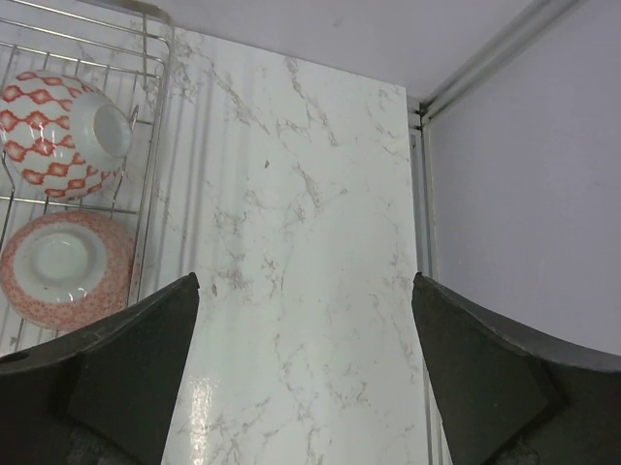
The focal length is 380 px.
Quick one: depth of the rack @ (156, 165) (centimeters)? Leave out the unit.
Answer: 44.5
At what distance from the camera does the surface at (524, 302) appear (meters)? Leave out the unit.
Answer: 0.449
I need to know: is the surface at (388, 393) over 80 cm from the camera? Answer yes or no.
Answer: no
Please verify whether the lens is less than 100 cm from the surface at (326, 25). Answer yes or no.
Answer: yes
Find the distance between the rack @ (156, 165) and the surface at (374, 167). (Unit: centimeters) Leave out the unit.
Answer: 29.4
